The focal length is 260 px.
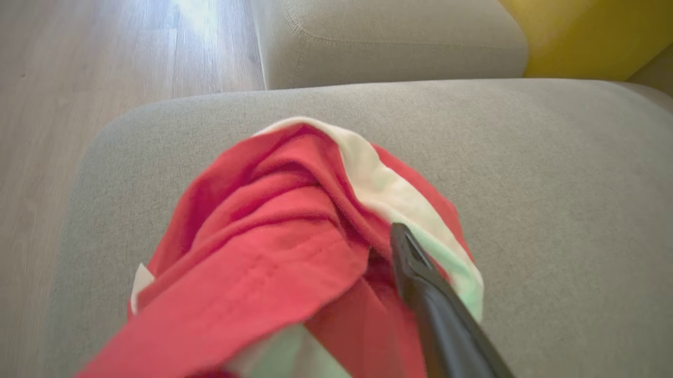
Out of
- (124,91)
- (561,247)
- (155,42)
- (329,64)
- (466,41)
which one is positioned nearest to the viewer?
(561,247)

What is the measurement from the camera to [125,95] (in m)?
0.755

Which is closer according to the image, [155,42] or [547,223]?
[547,223]

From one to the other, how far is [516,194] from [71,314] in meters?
0.434

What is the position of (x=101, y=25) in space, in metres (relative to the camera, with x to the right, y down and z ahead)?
(-0.857, -0.594, 0.916)

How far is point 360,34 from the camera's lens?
18.77 inches

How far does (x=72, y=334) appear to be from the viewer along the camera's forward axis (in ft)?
0.605

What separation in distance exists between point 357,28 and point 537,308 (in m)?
0.501

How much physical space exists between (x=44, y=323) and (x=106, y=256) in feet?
0.215

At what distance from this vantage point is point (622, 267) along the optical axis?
0.881 feet

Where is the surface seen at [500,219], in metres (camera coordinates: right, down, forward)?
(0.176, 0.035, 0.277)

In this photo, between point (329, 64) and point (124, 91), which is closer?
point (329, 64)

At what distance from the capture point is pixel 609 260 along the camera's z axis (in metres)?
0.270

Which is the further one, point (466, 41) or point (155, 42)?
point (155, 42)

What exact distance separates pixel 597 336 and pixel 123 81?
1150 millimetres

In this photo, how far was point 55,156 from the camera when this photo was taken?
2.017 feet

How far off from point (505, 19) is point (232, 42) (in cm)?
88.4

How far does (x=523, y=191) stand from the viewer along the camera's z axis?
30.0 cm

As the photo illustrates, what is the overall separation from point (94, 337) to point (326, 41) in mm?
482

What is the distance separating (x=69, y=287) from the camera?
204mm

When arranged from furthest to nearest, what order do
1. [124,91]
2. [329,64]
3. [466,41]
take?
[124,91] → [466,41] → [329,64]

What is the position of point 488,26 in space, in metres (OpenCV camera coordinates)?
(0.336, -0.355, 0.562)

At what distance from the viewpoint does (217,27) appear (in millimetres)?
1014
